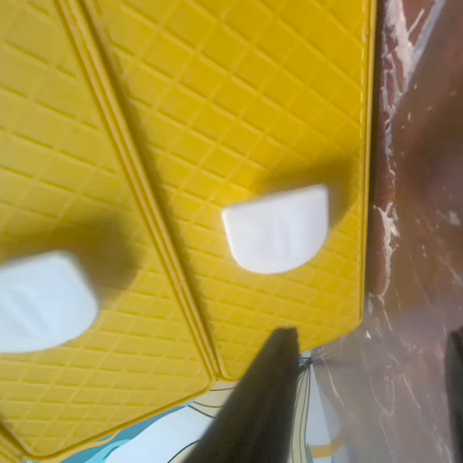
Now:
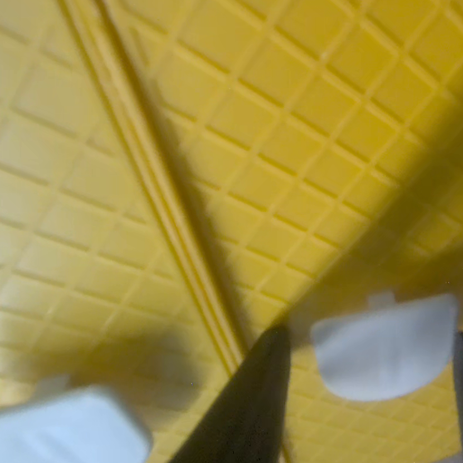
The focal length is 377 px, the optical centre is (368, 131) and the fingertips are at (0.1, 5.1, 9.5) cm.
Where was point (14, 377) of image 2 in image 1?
out of view
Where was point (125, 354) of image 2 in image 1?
[79, 236]
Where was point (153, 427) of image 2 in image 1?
[101, 296]
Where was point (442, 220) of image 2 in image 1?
[314, 134]
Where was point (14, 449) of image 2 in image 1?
out of view
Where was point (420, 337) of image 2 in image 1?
[302, 216]
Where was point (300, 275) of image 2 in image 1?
[213, 176]
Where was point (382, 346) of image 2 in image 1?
[276, 225]
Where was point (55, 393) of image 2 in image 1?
[26, 256]
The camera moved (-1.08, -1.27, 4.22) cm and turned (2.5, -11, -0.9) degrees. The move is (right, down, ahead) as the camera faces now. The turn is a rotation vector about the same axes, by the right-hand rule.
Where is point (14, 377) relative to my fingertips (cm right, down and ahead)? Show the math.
Match in image 1: out of view, so can't triangulate
Estimated depth ≈ 7.7 cm
Right of the camera ≈ -7.3 cm
Down from the camera ≈ 4.7 cm
Offset = (right, down, depth) - fingertips = (-7.3, 4.7, 7.7) - (0.1, 5.1, 9.5) = (-7.4, -0.4, -1.8) cm
Would the fingertips close on that exact spot? no
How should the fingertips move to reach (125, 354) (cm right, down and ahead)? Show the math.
Match in image 1: (79, 236)
Lens distortion: small
With the camera's turn undone = (79, 236) rotated by (-2.5, 11, 0.9) degrees = (176, 237)
Disparity in y = 237 - 354 = -117 px
Pixels from centre = 237 - 131 = 106 px
Depth = (focal length × move down - pixels from centre × move ahead) / disparity = (377 × (-1.27) - 106 × 4.22) / (-117) = (-478.79 - 447.32) / (-117) = -926.11 / (-117) = 7.9 cm
Right of the camera ≈ -5.1 cm
Down from the camera ≈ 4.4 cm
Offset = (right, down, depth) - fingertips = (-5.1, 4.4, 7.9) - (0.1, 5.1, 9.5) = (-5.2, -0.7, -1.6) cm
Would the fingertips close on that exact spot? no
